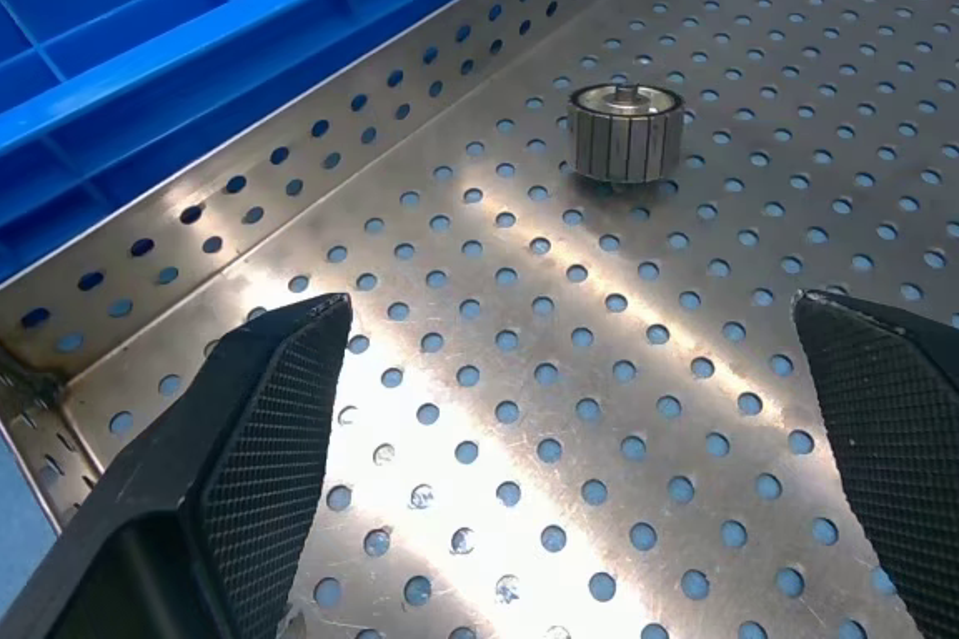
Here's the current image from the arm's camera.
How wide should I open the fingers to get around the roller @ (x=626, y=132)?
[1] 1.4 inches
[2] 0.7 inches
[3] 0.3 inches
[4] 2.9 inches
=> [1]
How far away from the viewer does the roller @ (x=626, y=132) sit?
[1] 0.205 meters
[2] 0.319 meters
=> [1]
